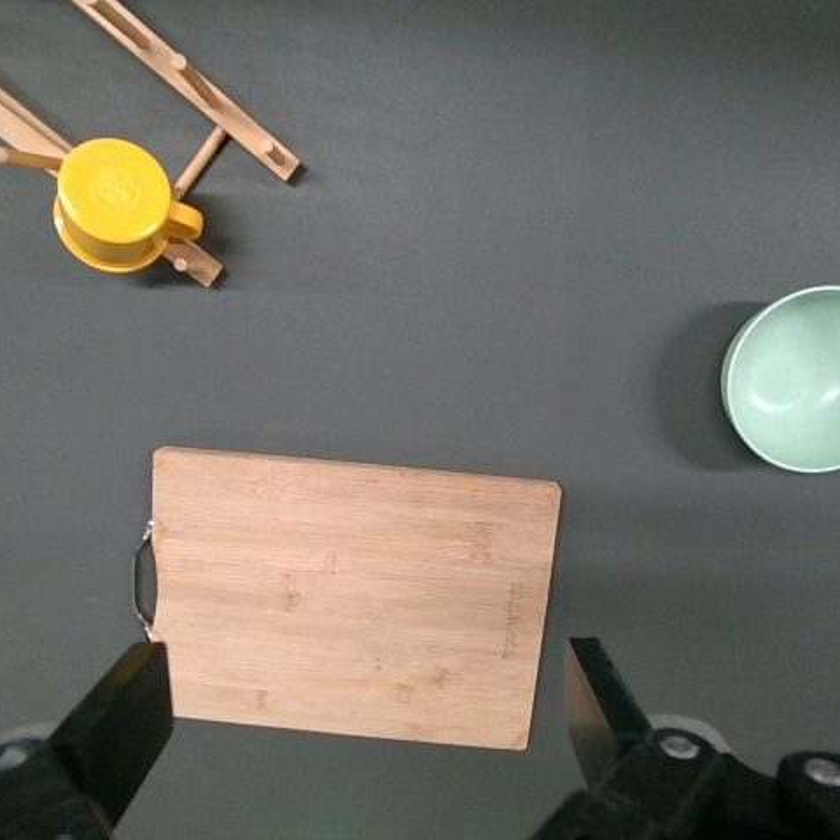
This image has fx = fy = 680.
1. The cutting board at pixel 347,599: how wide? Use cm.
32.6
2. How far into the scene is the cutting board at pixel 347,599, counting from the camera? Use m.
0.567
